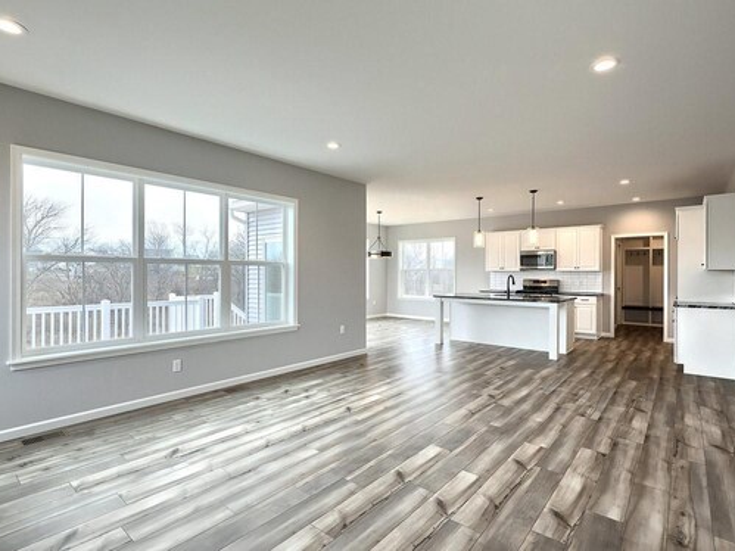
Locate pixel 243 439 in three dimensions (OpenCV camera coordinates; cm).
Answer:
(-96, 128, 307)

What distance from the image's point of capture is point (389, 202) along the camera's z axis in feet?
25.6

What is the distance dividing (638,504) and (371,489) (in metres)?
1.51

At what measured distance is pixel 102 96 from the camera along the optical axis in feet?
10.6

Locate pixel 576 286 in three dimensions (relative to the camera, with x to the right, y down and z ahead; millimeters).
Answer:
(4449, 236, 8194)

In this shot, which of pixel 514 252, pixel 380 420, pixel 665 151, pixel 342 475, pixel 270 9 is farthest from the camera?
pixel 514 252

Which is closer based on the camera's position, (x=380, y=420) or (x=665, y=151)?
(x=380, y=420)

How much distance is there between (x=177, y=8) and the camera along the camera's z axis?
2.14 meters

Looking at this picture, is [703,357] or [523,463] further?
[703,357]

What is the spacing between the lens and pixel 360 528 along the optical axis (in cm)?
199

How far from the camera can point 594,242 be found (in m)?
7.70

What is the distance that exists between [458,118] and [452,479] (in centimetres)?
297

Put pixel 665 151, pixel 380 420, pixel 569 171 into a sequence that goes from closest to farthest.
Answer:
1. pixel 380 420
2. pixel 665 151
3. pixel 569 171

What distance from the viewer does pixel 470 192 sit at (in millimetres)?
6750

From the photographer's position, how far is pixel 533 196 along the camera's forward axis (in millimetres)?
7015

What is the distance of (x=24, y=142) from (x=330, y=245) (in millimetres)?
3426

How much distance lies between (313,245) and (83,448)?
3.33 metres

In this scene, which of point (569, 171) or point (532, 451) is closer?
point (532, 451)

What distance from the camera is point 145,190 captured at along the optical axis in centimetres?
390

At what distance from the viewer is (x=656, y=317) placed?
357 inches

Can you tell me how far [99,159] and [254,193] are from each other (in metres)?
1.59

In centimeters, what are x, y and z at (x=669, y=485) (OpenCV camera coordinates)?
(185, 129, 235)

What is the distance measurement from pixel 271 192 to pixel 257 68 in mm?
2267
